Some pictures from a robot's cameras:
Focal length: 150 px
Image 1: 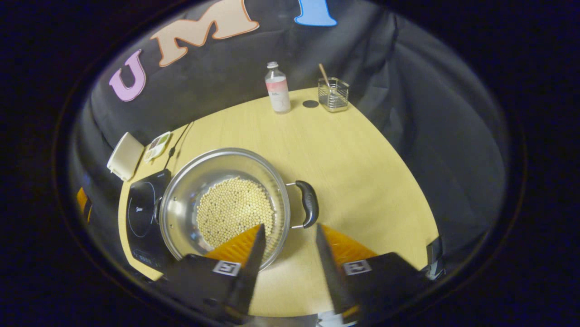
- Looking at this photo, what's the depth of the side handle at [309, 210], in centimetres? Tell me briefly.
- 20.8 cm, roughly.
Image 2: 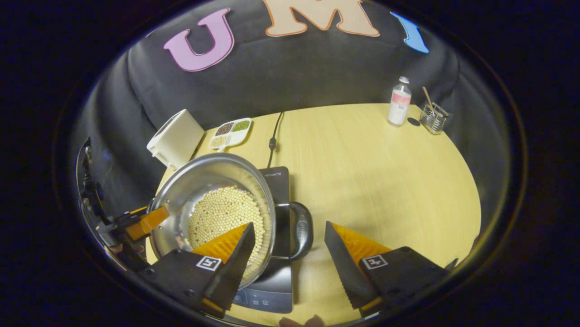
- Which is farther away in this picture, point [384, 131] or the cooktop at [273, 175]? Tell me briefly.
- Point [384, 131] is more distant.
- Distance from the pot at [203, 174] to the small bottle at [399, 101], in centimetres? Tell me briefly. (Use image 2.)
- Estimated: 55.3 cm.
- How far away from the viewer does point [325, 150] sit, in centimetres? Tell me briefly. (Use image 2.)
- About 37.8 cm from the camera.
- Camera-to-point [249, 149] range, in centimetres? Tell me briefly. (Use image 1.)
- 37.7 cm, roughly.
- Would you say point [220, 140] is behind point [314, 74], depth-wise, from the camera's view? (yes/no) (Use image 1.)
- no
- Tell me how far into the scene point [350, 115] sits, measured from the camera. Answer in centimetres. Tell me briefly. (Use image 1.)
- Point [350, 115] sits about 41.6 cm away.
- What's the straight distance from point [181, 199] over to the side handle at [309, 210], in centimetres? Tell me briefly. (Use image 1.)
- Approximately 27.3 cm.
